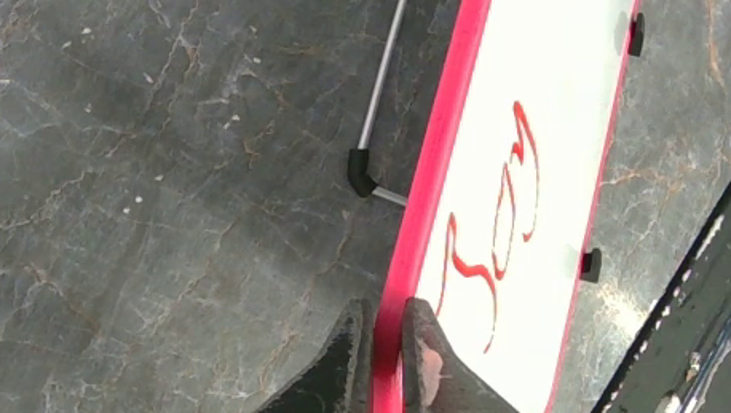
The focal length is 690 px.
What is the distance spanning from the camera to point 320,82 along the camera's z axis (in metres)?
0.361

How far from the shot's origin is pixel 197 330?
1.064ft

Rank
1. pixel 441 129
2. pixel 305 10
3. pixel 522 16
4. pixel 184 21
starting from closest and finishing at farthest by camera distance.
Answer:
pixel 441 129
pixel 522 16
pixel 184 21
pixel 305 10

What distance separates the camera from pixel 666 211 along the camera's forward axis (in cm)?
47.7

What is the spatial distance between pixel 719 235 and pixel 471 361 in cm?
37.3

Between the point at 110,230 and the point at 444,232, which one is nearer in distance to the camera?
the point at 444,232

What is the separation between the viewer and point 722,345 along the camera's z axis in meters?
0.493

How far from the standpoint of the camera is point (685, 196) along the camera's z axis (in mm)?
486

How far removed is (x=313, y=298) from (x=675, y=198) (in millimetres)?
286

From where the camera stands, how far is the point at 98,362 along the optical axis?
0.304 metres

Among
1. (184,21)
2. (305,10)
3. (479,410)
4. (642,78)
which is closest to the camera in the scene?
(479,410)

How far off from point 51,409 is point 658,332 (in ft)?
1.234

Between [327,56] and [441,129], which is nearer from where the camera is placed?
[441,129]

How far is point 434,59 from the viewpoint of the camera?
1.296 ft

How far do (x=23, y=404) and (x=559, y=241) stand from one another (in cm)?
24.6

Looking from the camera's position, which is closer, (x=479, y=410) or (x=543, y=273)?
(x=479, y=410)

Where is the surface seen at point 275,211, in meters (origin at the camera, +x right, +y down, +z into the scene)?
(-0.044, 0.003, 0.345)

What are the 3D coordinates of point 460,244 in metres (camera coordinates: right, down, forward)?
(0.024, 0.010, 0.174)

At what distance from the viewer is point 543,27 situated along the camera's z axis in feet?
0.708

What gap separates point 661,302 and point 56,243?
38.6 centimetres

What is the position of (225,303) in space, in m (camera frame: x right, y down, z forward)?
(-0.066, 0.047, 0.331)

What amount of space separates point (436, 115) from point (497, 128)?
37 mm

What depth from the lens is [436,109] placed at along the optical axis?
15.6cm
